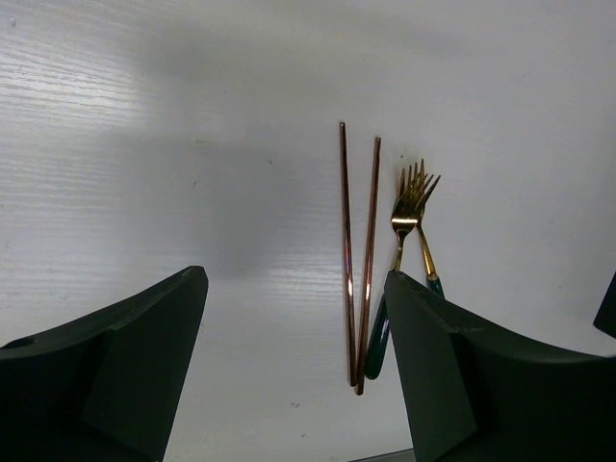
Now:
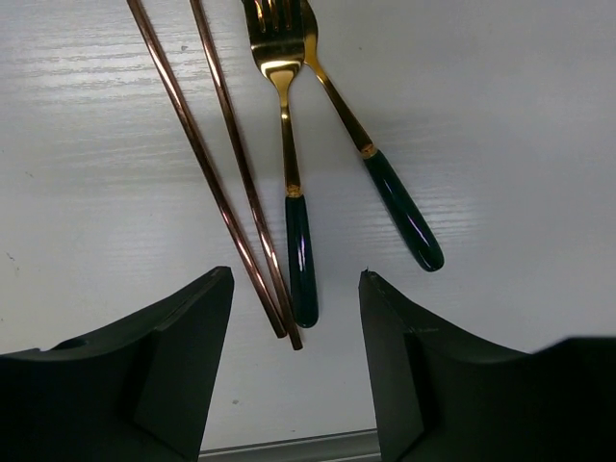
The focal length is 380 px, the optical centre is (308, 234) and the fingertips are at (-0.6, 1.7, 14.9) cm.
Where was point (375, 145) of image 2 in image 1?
[437, 274]
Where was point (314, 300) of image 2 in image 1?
[380, 361]
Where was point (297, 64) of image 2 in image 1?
[412, 224]
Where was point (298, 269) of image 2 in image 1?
[379, 340]
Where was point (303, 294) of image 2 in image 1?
[375, 356]
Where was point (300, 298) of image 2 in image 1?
[374, 359]
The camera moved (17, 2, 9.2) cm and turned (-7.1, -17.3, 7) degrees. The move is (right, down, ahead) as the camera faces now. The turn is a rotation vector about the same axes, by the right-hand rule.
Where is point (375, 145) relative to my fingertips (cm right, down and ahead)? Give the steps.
Same point in image 1: (437, 274)
Lens distortion: small
Corrected for the turn = (437, 274) rotated by (7.1, 17.3, -7) degrees = (586, 203)
Parallax in x = 586 - 375 = 211 px
Pixels from centre = 586 - 308 = 278 px
Depth = (focal length * move right - pixels from centre * move ahead) / parallax = (380 * 17 - 278 * 9.2) / 211 = (6460 - 2557.6) / 211 = 3902.4 / 211 = 18.5 cm
Right of the camera = (x - centre x) * depth / focal length = (375 - 308) * 18.5 / 380 = 3.3 cm
Down from the camera = (y - centre y) * depth / focal length = (145 - 234) * 18.5 / 380 = -4.3 cm
From the fingertips = (right, down, depth) - fingertips = (3.3, -4.3, 18.5) - (-0.6, 1.7, 14.9) = (3.9, -6.0, 3.6) cm
Between the fingers? no
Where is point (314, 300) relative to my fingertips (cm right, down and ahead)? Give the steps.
Same point in image 1: (380, 361)
Lens distortion: small
Corrected for the turn = (380, 361) rotated by (7.1, 17.3, -7) degrees = (519, 304)
Parallax in x = 519 - 314 = 205 px
Pixels from centre = 519 - 308 = 211 px
Depth = (focal length * move right - pixels from centre * move ahead) / parallax = (380 * 17 - 211 * 9.2) / 205 = (6460 - 1941.2) / 205 = 4518.8 / 205 = 22.0 cm
Right of the camera = (x - centre x) * depth / focal length = (314 - 308) * 22.0 / 380 = 0.3 cm
Down from the camera = (y - centre y) * depth / focal length = (300 - 234) * 22.0 / 380 = 3.8 cm
From the fingertips = (right, down, depth) - fingertips = (0.3, 3.8, 22.0) - (-0.6, 1.7, 14.9) = (0.9, 2.1, 7.1) cm
Between the fingers? no
